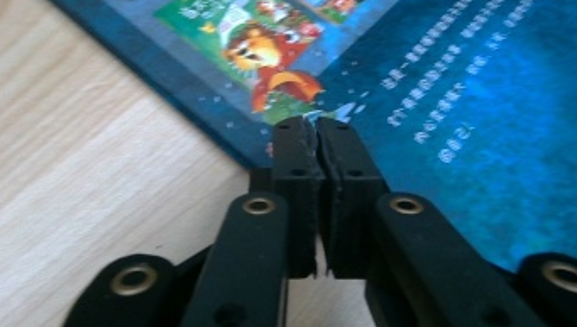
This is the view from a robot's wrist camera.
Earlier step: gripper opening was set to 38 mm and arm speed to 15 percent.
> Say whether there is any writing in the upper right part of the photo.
Yes, there is.
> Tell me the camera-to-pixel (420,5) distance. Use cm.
15.0
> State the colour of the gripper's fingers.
The gripper's fingers are black.
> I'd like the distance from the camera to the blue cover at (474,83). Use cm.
13.5
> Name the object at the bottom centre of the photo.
A robot gripper
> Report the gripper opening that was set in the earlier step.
38 mm
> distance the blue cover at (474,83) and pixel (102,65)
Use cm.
13.6
